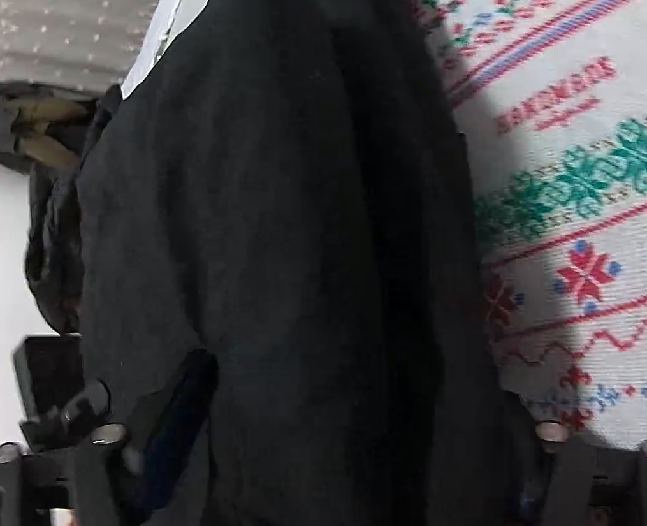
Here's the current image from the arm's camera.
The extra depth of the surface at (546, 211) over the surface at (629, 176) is 2.2 centimetres.
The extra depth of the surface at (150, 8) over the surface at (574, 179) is 164.8 centimetres.
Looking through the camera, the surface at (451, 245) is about 9.1 centimetres away.
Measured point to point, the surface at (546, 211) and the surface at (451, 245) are 3.7 centimetres apart.
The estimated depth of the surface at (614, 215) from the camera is 8.3 centimetres.
